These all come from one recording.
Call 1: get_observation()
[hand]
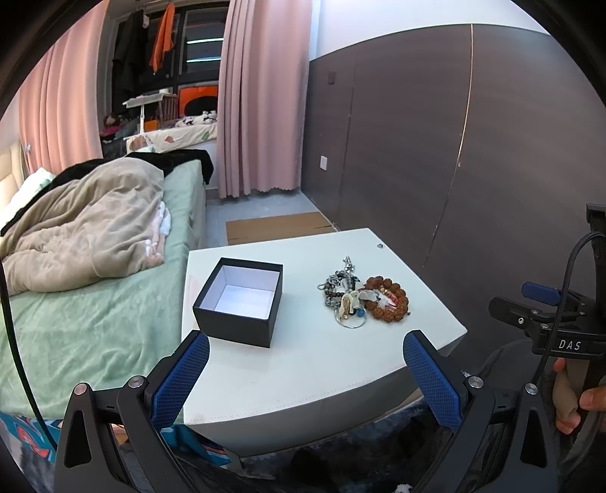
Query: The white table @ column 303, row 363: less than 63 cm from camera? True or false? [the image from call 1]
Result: True.
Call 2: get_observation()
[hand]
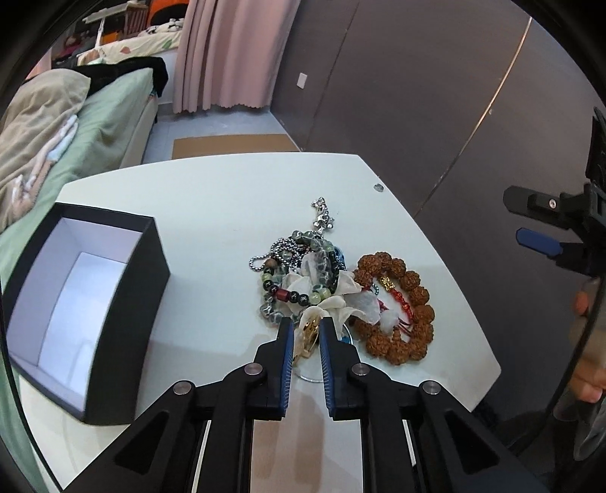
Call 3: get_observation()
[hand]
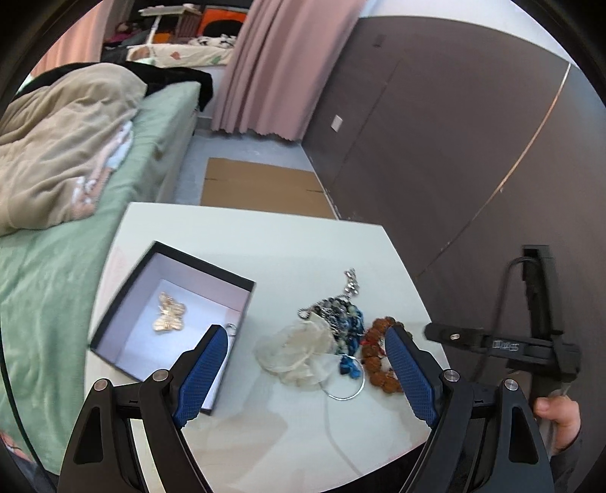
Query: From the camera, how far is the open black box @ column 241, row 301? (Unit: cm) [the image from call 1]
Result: Roughly 36 cm.
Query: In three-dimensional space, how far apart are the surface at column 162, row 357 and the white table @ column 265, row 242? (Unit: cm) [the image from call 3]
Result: Roughly 19 cm.
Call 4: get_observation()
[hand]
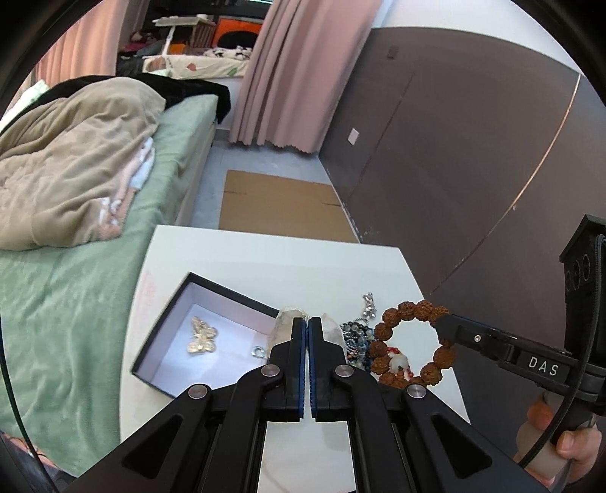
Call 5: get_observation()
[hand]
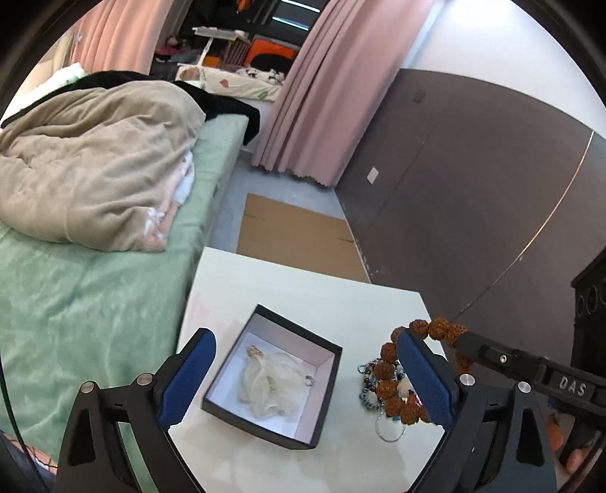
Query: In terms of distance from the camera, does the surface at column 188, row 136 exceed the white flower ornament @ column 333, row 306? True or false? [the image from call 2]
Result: True.
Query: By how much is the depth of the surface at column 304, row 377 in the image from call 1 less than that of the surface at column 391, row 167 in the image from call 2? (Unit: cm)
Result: 41 cm.
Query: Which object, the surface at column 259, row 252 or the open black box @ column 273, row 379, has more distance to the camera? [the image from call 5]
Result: The surface at column 259, row 252.
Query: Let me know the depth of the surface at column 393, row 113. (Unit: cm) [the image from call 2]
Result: Roughly 61 cm.
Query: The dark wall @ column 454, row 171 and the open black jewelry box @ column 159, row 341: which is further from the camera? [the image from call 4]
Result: The dark wall.
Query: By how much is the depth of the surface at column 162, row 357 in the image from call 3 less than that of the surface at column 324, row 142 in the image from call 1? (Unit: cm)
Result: 127 cm.
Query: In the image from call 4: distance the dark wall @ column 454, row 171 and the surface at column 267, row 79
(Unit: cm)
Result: Roughly 122 cm.
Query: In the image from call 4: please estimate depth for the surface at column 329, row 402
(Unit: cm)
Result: Roughly 7 cm.
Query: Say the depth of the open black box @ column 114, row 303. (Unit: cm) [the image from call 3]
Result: Roughly 13 cm.
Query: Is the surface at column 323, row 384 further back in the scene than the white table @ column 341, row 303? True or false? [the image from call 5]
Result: False.
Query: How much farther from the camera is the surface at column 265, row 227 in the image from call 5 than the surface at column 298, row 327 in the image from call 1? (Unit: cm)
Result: 84 cm.
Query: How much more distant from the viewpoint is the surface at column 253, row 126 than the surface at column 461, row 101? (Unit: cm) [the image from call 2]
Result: Roughly 88 cm.
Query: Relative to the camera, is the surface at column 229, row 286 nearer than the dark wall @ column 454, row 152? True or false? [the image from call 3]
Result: True.
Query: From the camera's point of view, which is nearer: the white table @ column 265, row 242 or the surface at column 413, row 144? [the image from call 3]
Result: The white table @ column 265, row 242.
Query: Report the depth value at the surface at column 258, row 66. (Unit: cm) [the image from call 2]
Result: Roughly 107 cm.
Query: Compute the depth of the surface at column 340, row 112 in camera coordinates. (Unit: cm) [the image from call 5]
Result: Roughly 134 cm.
